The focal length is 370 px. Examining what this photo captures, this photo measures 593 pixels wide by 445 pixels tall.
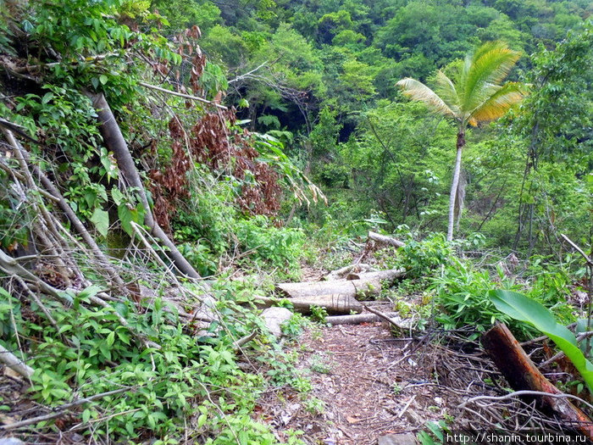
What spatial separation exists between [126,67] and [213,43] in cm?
1421

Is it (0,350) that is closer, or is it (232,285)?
(0,350)

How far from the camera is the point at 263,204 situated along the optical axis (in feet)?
19.7

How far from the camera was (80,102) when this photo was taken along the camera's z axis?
339 centimetres

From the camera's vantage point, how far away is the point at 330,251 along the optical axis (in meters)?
7.32

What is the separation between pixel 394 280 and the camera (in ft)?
16.2

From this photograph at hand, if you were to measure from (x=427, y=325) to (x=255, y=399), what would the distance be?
175 centimetres

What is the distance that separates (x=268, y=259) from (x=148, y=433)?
3440 mm

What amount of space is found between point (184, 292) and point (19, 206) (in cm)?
119

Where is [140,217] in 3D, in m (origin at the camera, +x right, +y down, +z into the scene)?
(-1.47, -0.05, 3.48)

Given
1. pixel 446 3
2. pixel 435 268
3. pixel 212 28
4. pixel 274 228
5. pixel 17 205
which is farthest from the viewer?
pixel 446 3

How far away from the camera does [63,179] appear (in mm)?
3357

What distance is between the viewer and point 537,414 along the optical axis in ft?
7.14

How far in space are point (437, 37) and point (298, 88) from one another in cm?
1184

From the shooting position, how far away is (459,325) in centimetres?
312

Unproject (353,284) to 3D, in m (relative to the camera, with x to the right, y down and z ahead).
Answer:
(0.73, 0.79, 4.70)

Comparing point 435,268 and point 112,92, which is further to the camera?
point 435,268

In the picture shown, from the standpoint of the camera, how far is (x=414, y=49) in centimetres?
2492

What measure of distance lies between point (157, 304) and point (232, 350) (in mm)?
665

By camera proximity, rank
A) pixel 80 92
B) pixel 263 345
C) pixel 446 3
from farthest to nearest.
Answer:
pixel 446 3 > pixel 80 92 > pixel 263 345

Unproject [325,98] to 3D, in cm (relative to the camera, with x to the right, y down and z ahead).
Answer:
(163, -691, 2064)

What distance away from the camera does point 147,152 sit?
14.3 feet

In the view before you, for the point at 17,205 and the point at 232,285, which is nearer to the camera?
the point at 17,205
